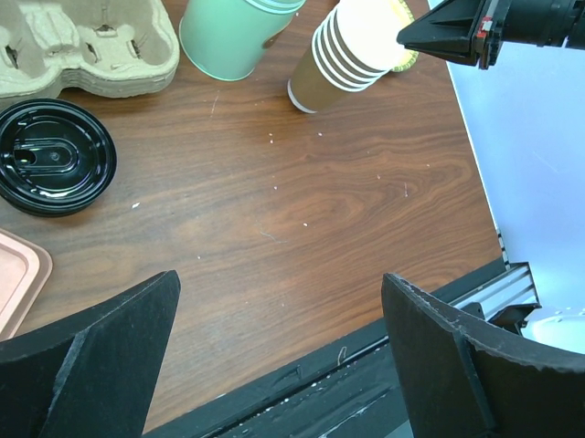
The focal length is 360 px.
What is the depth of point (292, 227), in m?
0.477
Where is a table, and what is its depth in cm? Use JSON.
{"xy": [302, 211], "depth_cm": 48.9}
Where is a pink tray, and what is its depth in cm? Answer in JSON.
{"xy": [18, 274], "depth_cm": 30.5}
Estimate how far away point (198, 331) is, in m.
0.394
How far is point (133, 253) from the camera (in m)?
0.374
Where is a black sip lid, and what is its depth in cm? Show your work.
Position in the image: (55, 157)
Edge pixels: (58, 100), (58, 215)
Apparent span = 215 - 100 = 115 px
Actual span ≈ 9.7 cm
Depth = focal length · actual span / apparent span = 360 · 9.7 / 115 = 30.4 cm
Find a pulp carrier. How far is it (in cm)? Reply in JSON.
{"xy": [87, 46], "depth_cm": 35.2}
